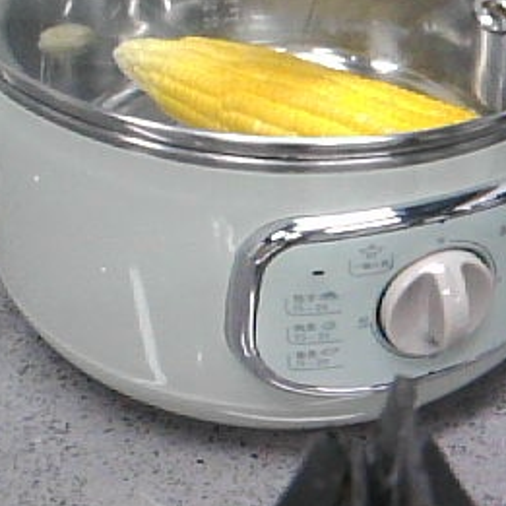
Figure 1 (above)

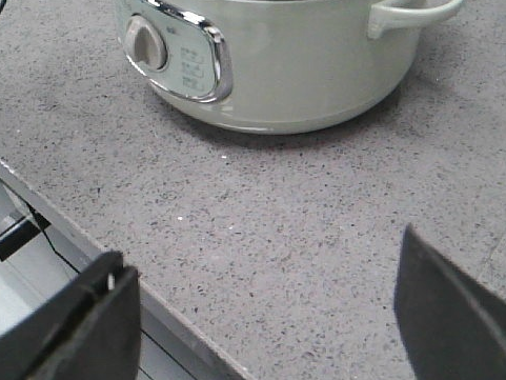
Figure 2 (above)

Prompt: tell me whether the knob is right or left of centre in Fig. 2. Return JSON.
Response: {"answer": "left"}

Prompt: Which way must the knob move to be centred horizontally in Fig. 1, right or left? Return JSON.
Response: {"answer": "left"}

